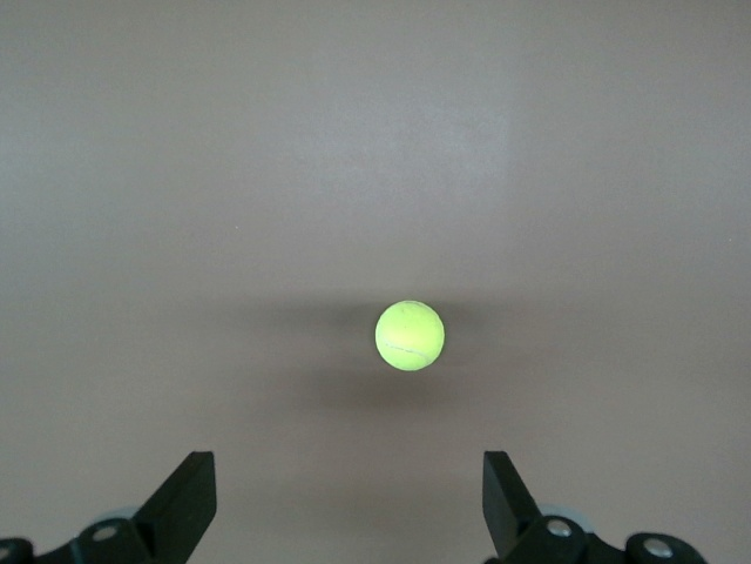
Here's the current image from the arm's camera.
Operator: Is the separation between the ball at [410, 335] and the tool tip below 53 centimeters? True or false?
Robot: True.
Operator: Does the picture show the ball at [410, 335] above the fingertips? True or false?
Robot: True.
